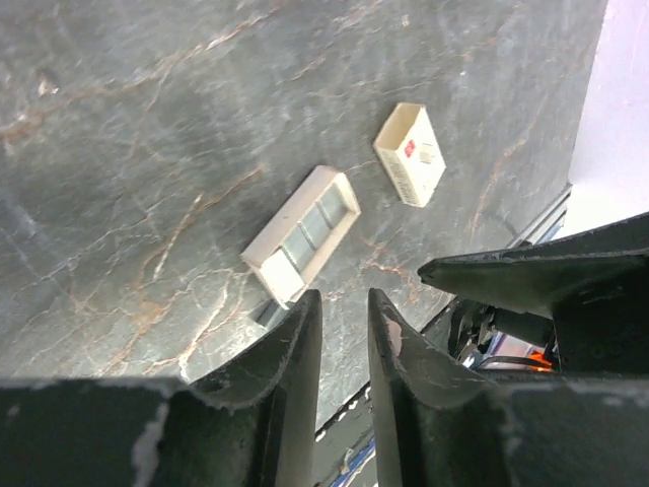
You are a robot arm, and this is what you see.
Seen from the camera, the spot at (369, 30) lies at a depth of 20 centimeters.
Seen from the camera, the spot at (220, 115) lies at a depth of 15 centimeters.
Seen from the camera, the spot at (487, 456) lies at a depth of 4 centimeters.
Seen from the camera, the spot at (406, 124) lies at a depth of 22 centimeters.
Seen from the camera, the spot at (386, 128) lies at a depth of 23 centimeters.
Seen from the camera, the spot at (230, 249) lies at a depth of 17 centimeters.
